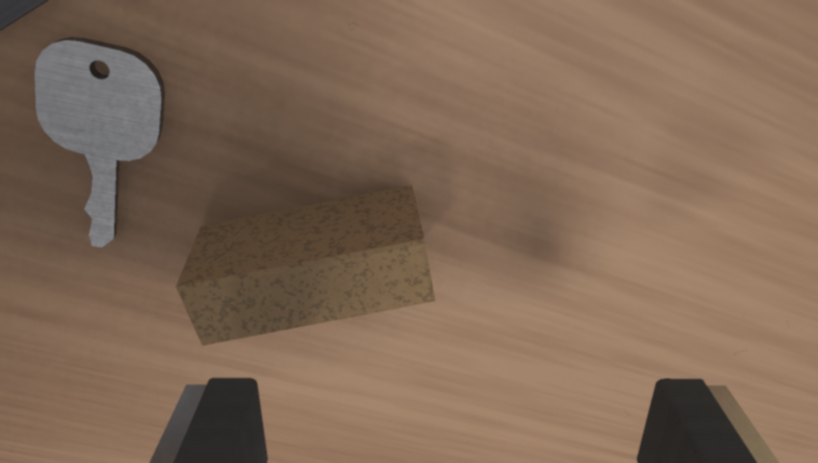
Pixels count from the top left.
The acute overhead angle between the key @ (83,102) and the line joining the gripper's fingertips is 76 degrees.
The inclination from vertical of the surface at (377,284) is 90 degrees.
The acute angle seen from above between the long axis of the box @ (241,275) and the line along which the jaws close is 10 degrees.
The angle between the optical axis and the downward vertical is 31 degrees.
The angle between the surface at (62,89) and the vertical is 90 degrees.
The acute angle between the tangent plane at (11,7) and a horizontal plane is 0 degrees.
